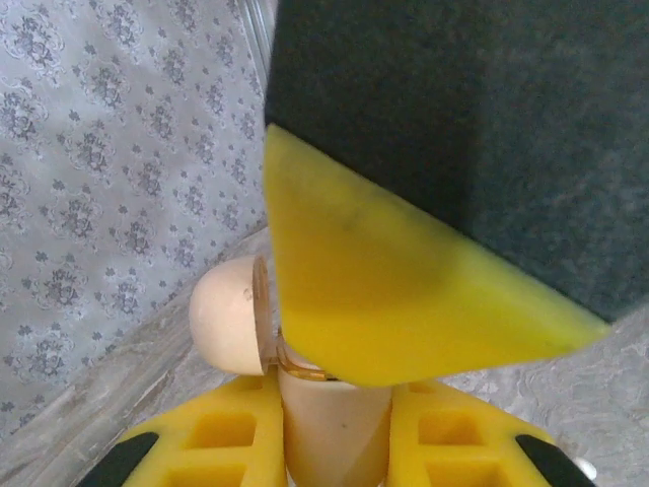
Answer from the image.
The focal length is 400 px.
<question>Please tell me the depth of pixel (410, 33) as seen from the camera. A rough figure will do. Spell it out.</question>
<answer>thirty-two millimetres</answer>
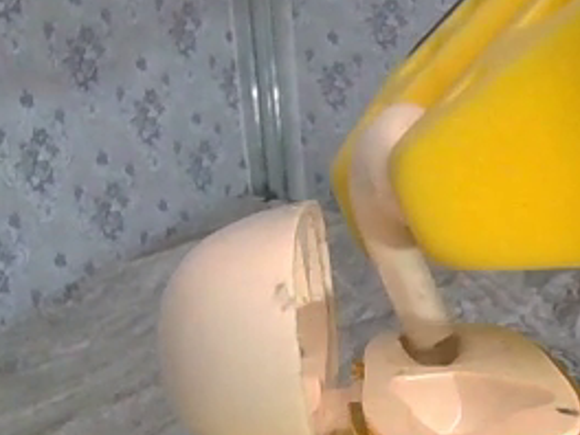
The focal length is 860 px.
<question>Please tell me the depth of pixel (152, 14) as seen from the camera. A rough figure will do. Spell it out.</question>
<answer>seven hundred fifty-two millimetres</answer>
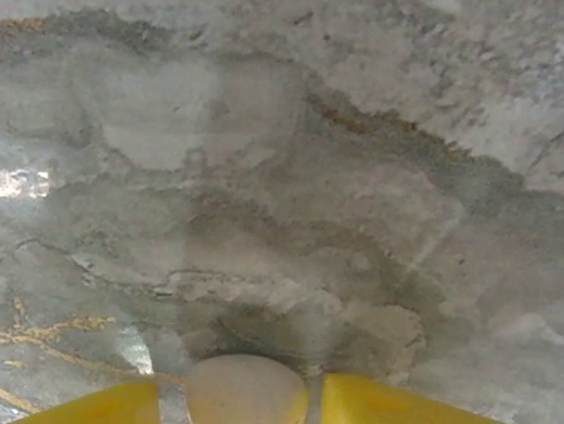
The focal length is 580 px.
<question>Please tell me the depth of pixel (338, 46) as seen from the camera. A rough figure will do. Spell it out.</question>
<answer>sixty-five millimetres</answer>
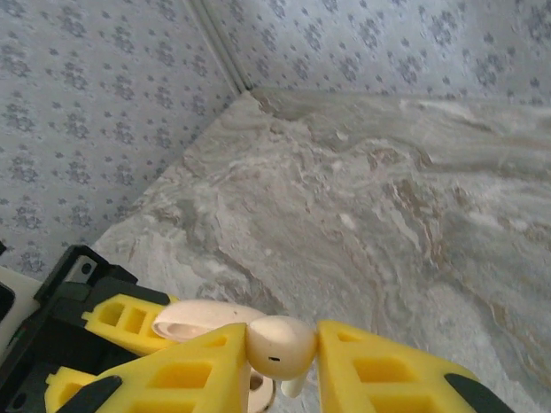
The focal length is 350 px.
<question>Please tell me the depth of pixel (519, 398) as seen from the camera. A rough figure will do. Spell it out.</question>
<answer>two hundred seventy millimetres</answer>
